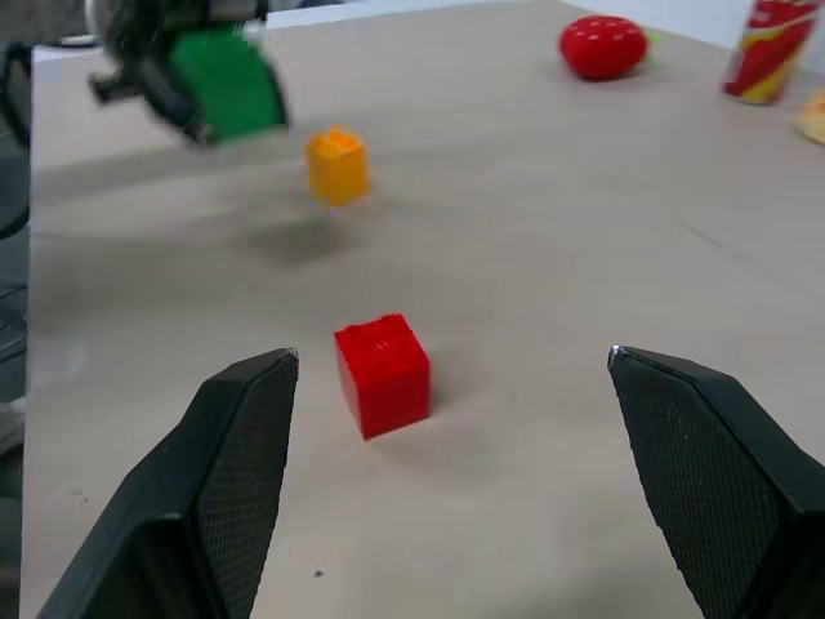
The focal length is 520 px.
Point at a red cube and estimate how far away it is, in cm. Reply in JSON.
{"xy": [382, 360], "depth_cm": 19.9}
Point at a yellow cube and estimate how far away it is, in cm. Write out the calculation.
Location: (337, 154)
Edge pixels: (334, 128), (343, 205)
Size in the image = √((343 - 334)² + (205 - 128)²) = 78 px
Actual size ≈ 5.2 cm
Depth = focal length × actual size / size in the image = 520 × 5.2 / 78 = 34.7 cm
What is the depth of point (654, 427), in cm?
8.5
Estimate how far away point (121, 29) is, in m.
0.235
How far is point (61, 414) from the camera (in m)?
0.225
